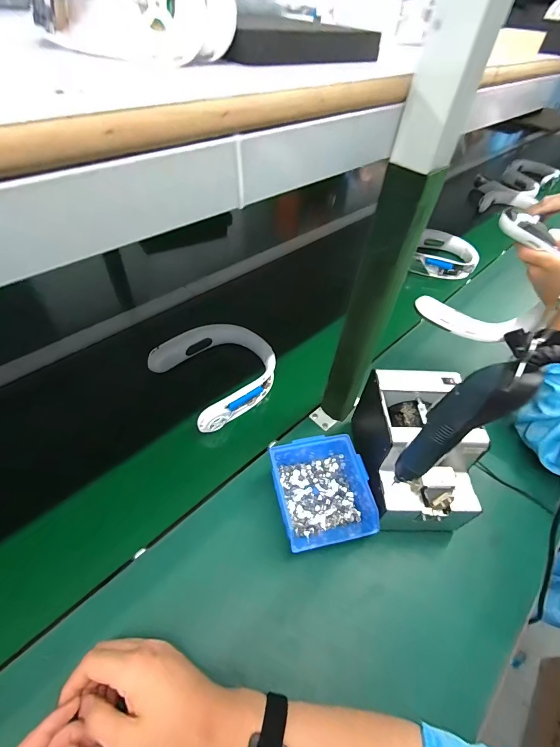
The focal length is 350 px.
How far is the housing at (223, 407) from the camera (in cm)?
64.2
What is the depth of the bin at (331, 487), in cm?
48.9
